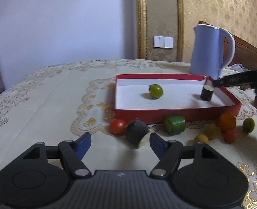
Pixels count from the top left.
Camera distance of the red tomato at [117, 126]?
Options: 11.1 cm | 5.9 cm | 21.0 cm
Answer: 21.0 cm
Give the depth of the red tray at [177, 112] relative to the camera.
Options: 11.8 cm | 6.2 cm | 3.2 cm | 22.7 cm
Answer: 22.7 cm
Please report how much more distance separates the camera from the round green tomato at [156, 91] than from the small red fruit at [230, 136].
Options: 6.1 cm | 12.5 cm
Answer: 12.5 cm
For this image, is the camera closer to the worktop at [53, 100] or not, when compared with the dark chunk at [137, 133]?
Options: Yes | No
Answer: No
